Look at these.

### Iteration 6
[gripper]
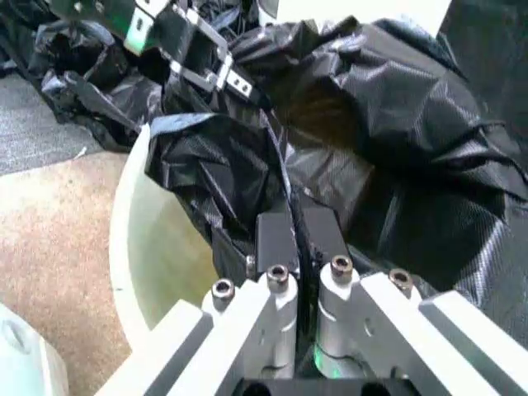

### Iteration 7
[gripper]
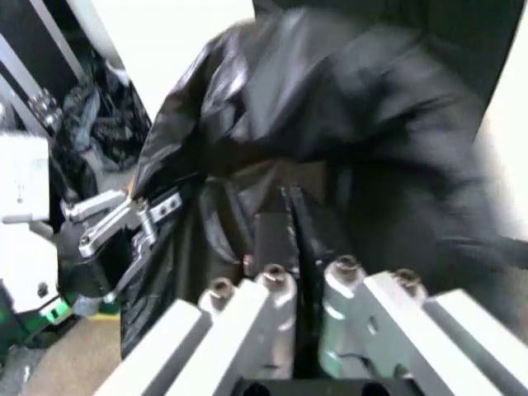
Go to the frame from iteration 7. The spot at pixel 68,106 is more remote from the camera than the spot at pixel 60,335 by 13.6 inches.
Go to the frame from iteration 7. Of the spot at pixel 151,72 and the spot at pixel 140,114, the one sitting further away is the spot at pixel 140,114.
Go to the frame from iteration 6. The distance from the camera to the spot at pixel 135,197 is 7.4 inches.
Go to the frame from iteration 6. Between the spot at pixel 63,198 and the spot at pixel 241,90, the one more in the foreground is the spot at pixel 241,90.
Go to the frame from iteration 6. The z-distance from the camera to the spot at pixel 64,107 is 25.7 inches.
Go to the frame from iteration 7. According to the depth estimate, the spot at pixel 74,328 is 24.5 inches from the camera.
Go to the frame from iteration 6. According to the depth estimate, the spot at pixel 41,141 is 26.9 inches from the camera.
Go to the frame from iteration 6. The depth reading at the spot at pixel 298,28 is 9.4 inches.
